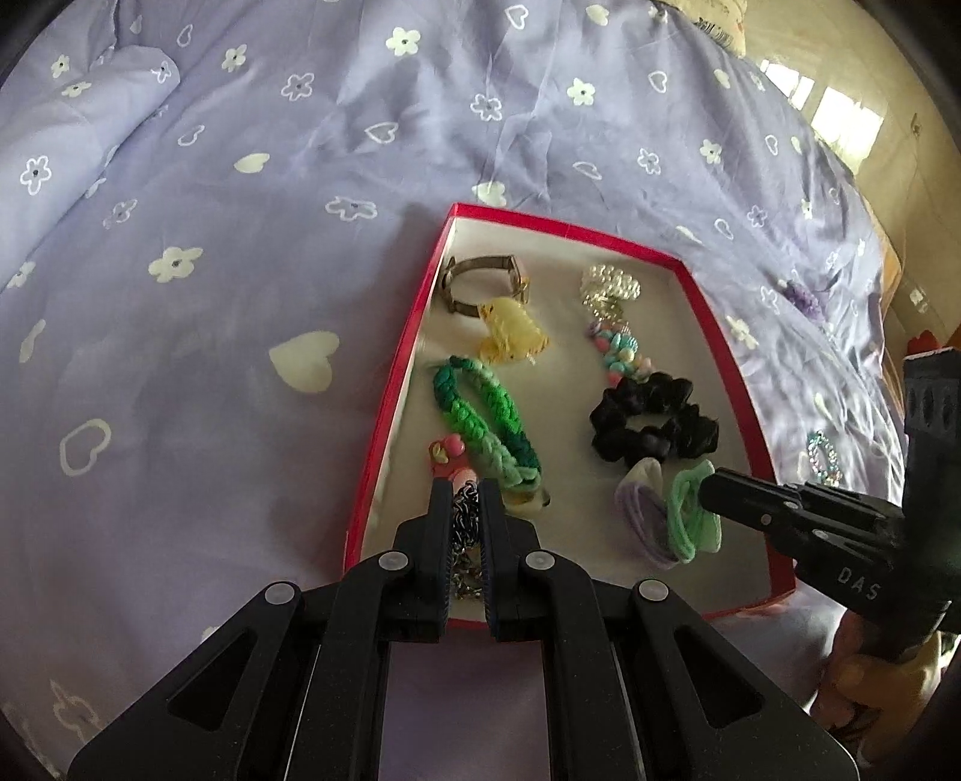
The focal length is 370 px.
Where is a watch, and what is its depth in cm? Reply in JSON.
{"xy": [480, 281], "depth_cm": 25.1}
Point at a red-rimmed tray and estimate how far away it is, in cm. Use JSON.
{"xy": [725, 358], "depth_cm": 21.1}
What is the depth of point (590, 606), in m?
0.063
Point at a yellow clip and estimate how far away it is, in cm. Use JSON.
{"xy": [511, 331], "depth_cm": 19.3}
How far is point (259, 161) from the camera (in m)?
0.271
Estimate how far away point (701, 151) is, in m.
0.400
